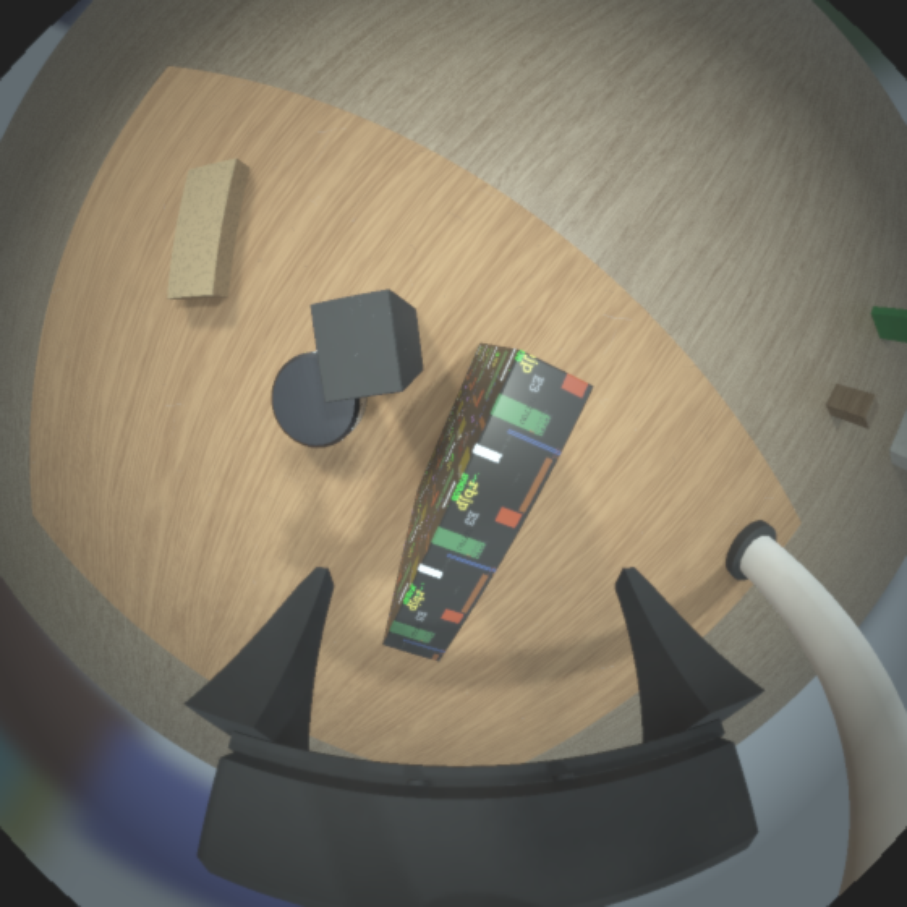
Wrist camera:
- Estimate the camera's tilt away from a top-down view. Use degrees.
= 18
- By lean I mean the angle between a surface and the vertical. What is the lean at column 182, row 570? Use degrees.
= 90
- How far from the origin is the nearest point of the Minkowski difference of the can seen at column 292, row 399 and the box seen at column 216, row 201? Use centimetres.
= 10.6
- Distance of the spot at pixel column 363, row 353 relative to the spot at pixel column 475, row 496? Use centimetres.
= 9.9
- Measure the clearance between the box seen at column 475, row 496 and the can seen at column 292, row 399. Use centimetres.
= 7.2
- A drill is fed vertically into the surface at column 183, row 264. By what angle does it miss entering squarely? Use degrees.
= 0
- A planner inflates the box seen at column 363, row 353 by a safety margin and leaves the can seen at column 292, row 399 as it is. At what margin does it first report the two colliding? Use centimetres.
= 1.0
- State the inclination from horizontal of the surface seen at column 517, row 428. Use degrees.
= 0
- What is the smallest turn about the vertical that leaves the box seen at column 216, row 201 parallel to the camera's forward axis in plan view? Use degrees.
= 7
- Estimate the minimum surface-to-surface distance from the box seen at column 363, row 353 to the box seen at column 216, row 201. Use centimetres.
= 15.2
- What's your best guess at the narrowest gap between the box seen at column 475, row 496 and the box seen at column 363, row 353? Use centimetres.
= 3.6
